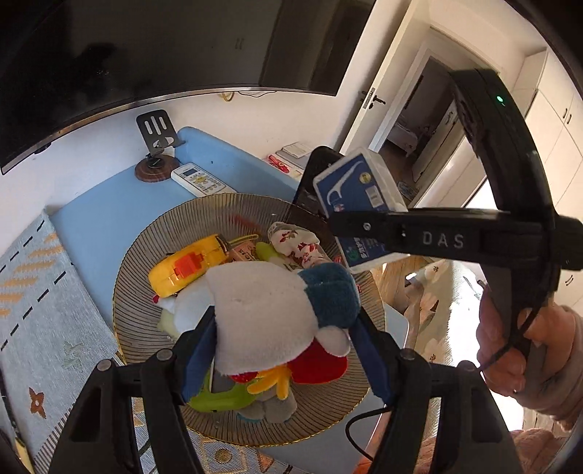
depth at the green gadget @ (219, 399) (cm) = 12.4
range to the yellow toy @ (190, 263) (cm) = 16.8
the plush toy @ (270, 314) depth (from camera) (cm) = 9.6
